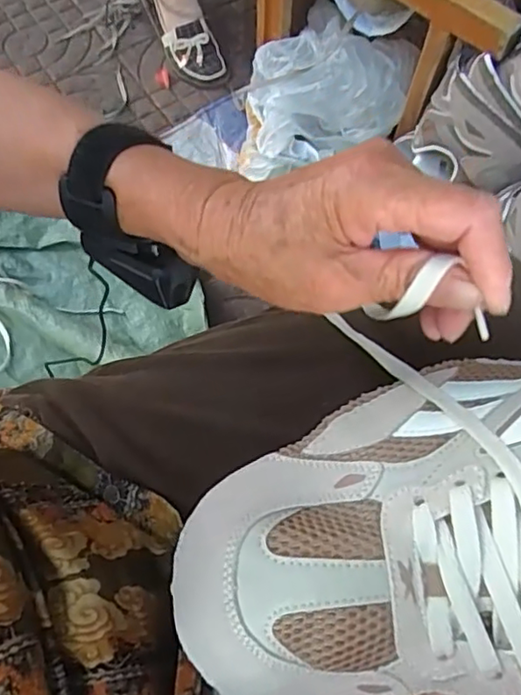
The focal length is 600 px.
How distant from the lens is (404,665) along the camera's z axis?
0.759ft

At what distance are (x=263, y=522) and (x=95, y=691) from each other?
112 millimetres

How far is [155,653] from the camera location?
297 millimetres

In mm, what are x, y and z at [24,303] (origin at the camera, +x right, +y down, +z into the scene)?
(-312, -62, 778)

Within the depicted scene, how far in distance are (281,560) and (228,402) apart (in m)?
0.141

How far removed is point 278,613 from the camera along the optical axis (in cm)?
22.2

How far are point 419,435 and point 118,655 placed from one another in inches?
6.50

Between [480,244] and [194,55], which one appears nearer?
[480,244]

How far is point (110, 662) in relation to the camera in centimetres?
27.5

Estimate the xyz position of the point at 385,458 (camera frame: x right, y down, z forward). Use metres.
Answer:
(0.052, 0.044, 0.255)

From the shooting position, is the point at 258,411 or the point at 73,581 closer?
the point at 73,581

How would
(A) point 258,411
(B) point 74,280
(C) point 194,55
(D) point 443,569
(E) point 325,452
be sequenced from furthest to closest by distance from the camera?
(C) point 194,55
(B) point 74,280
(A) point 258,411
(E) point 325,452
(D) point 443,569

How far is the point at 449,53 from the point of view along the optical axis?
0.690 m

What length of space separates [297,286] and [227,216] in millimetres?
43

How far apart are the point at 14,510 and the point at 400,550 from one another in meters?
0.181

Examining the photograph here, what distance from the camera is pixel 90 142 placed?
27.3cm

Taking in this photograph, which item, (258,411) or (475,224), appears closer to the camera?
(475,224)

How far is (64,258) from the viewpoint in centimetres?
86.4

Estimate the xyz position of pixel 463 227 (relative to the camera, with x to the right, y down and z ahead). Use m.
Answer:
(0.070, -0.043, 0.206)

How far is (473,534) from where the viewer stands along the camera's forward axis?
22.9cm

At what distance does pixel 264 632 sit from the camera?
22.3 cm

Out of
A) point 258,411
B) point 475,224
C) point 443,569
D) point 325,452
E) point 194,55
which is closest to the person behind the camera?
point 475,224

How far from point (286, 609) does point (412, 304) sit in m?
0.120
